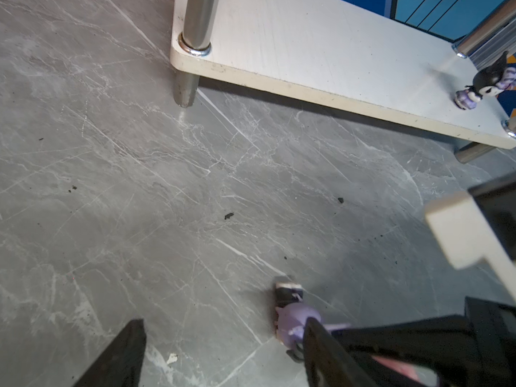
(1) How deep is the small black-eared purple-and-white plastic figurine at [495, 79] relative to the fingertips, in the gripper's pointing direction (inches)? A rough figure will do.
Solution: About 10 in
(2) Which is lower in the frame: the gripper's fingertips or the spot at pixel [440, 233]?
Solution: The gripper's fingertips
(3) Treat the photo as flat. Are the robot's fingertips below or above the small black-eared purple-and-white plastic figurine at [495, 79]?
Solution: Below
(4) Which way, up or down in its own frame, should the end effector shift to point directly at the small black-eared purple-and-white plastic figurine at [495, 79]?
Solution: Up
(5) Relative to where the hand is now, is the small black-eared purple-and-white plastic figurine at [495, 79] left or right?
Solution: Right
